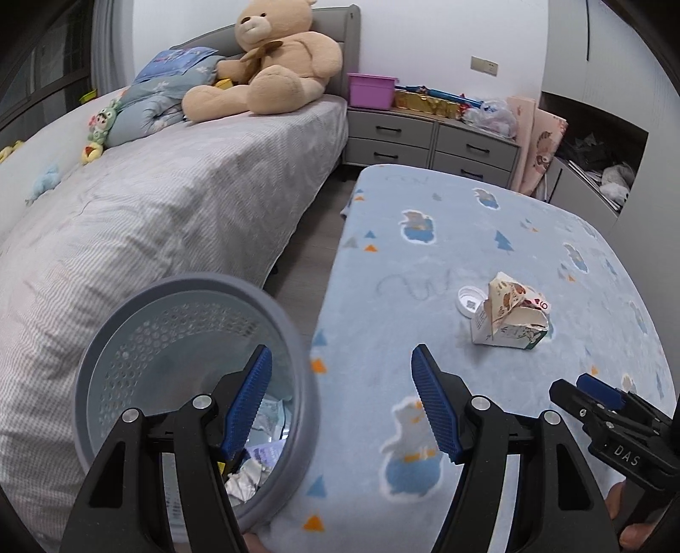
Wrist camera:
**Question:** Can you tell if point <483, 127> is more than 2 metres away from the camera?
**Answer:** nope

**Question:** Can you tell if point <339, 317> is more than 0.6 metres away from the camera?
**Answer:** nope

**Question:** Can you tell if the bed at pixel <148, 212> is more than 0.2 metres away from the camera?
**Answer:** yep

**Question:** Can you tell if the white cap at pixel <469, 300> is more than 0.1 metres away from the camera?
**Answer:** yep

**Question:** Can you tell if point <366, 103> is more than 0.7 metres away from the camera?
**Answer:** yep

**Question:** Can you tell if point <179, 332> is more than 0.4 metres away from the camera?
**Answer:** nope

